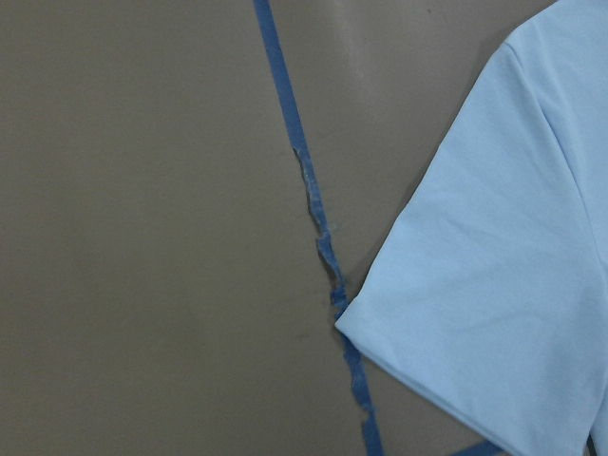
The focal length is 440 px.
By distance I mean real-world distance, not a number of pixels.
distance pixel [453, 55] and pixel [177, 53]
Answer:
About 169 millimeters, straight-line.
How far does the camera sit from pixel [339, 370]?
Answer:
That's 229 millimeters.
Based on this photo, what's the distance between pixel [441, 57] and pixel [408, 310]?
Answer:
About 159 millimeters apart.
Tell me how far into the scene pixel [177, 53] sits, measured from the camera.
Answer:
Depth: 242 millimeters.
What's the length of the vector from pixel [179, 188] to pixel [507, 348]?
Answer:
Close to 200 millimeters.
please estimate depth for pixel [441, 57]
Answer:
It's 277 millimeters away.
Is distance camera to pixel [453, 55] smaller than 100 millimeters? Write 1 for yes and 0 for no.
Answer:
0
